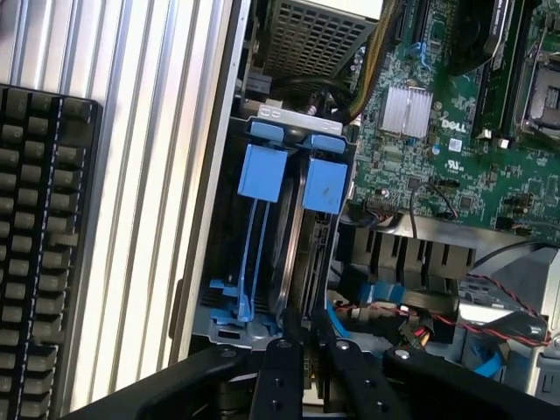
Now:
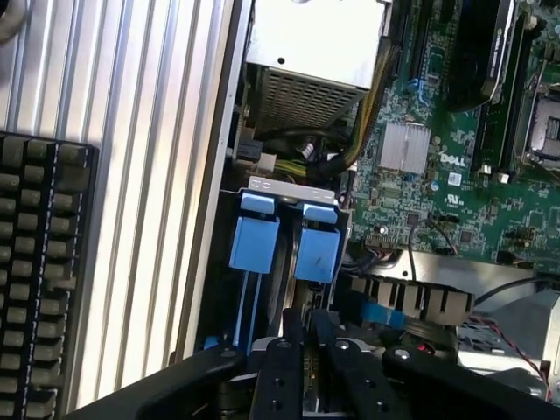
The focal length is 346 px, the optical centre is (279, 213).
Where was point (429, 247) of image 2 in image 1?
[429, 211]
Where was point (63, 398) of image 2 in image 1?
[63, 356]
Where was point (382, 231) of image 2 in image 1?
[384, 194]
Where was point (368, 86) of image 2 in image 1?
[377, 18]
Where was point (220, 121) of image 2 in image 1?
[232, 43]
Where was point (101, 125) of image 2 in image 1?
[106, 81]
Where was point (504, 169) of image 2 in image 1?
[504, 134]
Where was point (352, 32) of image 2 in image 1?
out of view
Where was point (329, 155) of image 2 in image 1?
[333, 109]
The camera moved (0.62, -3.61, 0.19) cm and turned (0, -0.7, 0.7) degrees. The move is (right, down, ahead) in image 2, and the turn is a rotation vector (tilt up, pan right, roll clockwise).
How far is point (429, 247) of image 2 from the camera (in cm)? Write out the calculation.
Match in image 1: (429, 211)
Lens distortion: small
With the camera's turn undone = (429, 211) rotated by (0, 0.7, -0.7) degrees = (434, 209)
Disparity in y = 209 - 247 = -38 px
Pixels from centre = 209 - 213 = -4 px
Depth = (focal length * move down - pixels from centre * move ahead) / disparity = (346 * (-3.61) - (-4) * 0.19) / (-38) = (-1249.06 - (-0.76)) / (-38) = -1248.3 / (-38) = 32.9 cm
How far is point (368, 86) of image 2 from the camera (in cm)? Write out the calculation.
Match in image 1: (377, 18)
Lens distortion: small
With the camera's turn undone = (377, 18) rotated by (0, 0.7, -0.7) degrees = (379, 16)
Disparity in y = 16 - 86 = -70 px
Pixels from centre = 16 - 213 = -197 px
Depth = (focal length * move down - pixels from centre * move ahead) / disparity = (346 * (-3.61) - (-197) * 0.19) / (-70) = (-1249.06 - (-37.43)) / (-70) = -1211.63 / (-70) = 17.3 cm
